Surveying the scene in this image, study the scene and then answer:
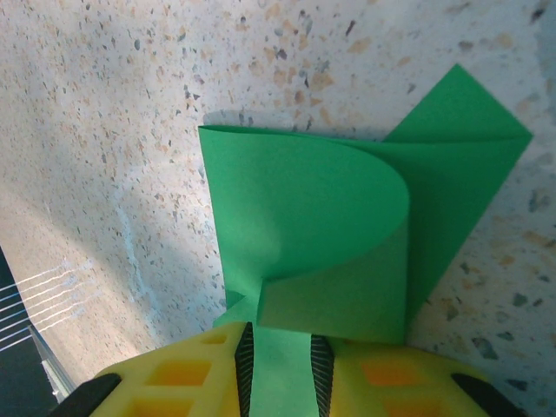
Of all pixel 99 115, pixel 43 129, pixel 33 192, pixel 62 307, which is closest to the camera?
pixel 99 115

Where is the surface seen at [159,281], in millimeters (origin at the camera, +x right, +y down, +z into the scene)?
(-54, 31, 154)

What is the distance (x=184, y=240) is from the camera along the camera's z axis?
12.5 cm

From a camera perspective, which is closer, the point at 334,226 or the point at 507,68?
the point at 507,68

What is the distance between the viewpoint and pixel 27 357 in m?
0.639

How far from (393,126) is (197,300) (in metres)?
0.104

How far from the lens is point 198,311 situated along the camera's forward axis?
5.40 inches

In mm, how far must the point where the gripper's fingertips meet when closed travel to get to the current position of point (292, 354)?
9

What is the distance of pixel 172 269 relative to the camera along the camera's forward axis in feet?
0.463

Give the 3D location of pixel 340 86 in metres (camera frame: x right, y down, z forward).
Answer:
(0.012, -0.024, 0.065)

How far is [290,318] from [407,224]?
39 mm

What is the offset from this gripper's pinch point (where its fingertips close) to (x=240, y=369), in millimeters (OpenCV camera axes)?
(-10, 0, -18)

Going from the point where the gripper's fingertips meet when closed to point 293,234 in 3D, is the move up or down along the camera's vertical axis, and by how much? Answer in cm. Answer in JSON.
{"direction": "up", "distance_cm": 2.9}

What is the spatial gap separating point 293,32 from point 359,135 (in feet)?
0.082

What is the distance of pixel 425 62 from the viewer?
54 millimetres

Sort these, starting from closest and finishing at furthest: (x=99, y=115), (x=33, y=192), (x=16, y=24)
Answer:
1. (x=99, y=115)
2. (x=16, y=24)
3. (x=33, y=192)

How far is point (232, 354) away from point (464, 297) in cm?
4.7

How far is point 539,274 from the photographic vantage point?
5.3 cm

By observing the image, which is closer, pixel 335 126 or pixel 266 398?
pixel 335 126

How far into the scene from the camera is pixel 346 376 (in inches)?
2.42

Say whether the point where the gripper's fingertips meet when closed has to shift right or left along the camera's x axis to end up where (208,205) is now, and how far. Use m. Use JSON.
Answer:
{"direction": "left", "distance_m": 0.024}

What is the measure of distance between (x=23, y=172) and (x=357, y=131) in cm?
29.4

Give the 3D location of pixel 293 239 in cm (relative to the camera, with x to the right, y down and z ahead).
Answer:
(0.3, 0.7, 8.3)

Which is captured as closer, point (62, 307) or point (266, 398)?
point (266, 398)

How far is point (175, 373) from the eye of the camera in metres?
0.070

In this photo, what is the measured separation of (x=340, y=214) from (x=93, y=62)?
11.6 centimetres

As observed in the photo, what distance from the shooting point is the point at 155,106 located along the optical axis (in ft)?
0.361
